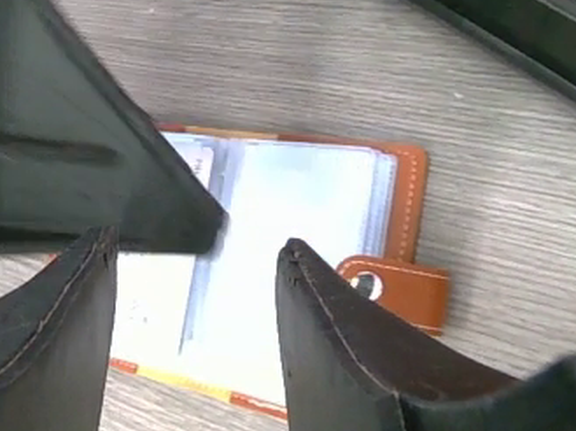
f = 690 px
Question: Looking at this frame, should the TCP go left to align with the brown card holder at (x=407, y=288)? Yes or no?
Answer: no

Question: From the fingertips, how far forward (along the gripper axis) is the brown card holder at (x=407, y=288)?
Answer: ~1.1 inches

